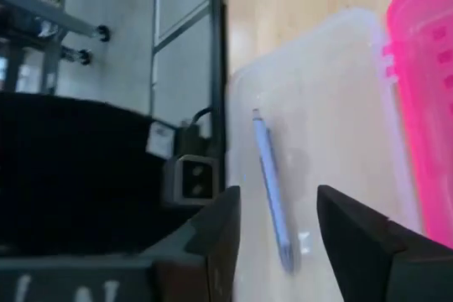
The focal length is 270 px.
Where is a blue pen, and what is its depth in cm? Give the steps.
Pixel: (272, 193)
Opposite edges: (257, 109), (290, 272)
Span in the image = √((290 − 257)² + (272 − 109)²) = 166 px
Actual span ≈ 14.9 cm
Distance = focal length × actual span ÷ span in the image = 270 × 14.9 ÷ 166 = 24.2 cm
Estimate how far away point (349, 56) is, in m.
0.211
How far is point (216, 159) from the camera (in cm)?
28.8
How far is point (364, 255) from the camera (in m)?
0.072
